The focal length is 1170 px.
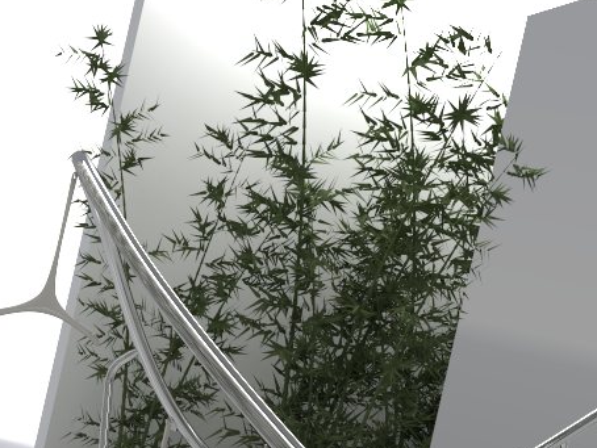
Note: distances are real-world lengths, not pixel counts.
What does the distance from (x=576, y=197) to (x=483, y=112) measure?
395 cm

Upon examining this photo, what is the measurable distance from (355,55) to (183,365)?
2265 millimetres

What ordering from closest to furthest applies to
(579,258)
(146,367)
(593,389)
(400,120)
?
(593,389) → (579,258) → (146,367) → (400,120)

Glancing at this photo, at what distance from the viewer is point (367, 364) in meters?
7.00

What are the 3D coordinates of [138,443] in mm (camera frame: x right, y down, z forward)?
(-923, 1272, 6661)

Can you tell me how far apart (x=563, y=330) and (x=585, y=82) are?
34.3 inches

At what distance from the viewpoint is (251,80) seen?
7358 mm

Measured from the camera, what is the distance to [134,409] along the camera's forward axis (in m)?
6.90

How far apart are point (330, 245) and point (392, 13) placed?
5.47 ft

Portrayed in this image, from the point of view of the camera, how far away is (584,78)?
4.10 metres

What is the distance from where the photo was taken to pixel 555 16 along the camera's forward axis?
4404 millimetres

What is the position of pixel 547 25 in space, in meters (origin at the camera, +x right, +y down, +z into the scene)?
(0.92, -0.73, 4.45)

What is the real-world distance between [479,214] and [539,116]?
2.61 m

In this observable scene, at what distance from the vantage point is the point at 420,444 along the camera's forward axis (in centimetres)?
684

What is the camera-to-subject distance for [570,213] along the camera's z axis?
13.1ft

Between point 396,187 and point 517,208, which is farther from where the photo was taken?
point 396,187

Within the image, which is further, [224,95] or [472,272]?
[224,95]

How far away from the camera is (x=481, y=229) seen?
14.9ft

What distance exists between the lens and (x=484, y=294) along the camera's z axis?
4.41 metres

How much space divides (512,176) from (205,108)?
3.20m

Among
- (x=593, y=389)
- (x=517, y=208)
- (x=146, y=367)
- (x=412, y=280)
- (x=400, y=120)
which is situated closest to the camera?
(x=593, y=389)

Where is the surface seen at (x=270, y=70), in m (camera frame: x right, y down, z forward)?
(-0.18, -0.97, 7.40)

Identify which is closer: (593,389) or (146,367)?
(593,389)
